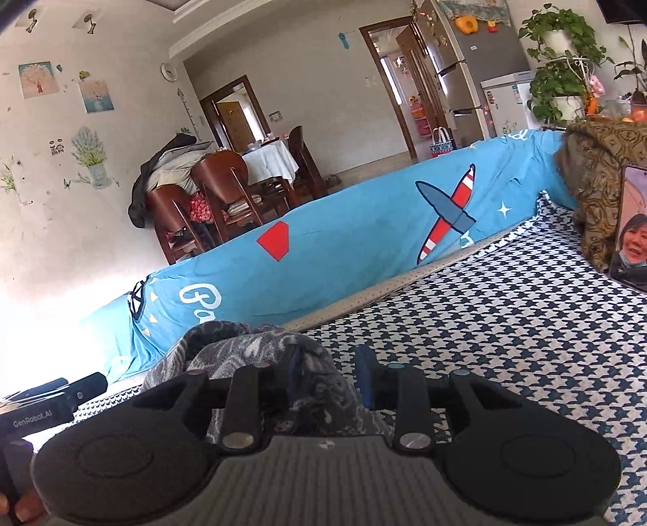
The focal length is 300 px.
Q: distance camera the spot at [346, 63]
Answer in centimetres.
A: ~330.3 centimetres
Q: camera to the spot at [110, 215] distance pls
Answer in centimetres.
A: ~153.0 centimetres
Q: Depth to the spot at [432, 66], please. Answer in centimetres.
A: ~223.8 centimetres
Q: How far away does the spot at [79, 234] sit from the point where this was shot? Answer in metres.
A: ~1.282 metres
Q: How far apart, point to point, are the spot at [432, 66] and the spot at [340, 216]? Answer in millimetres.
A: ~2805 millimetres
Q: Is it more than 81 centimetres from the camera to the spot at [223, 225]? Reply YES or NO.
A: YES
